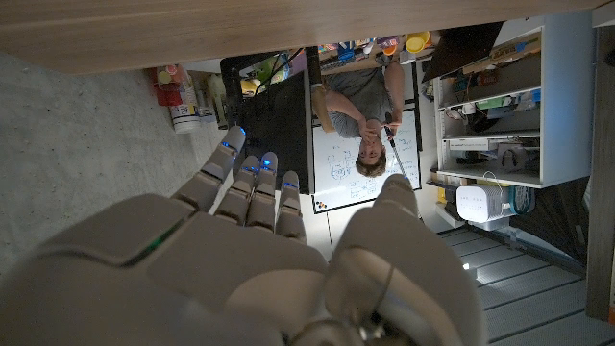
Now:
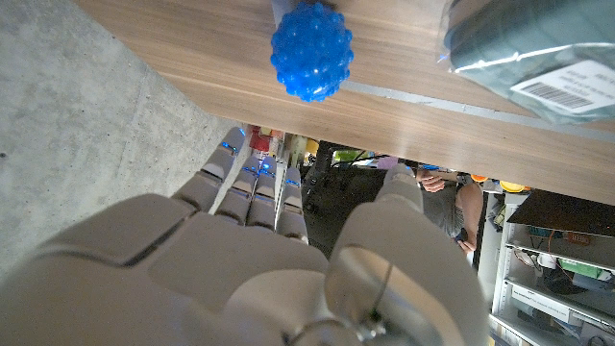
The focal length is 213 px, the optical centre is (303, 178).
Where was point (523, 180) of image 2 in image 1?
[412, 8]
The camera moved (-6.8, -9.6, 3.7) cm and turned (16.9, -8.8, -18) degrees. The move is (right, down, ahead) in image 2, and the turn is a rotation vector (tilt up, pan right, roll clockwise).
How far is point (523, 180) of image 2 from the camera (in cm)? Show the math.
Same point in image 1: (412, 8)
Lens distortion: small, but non-square pixels can throw off triangulation
Estimated depth ~ 41.0 cm
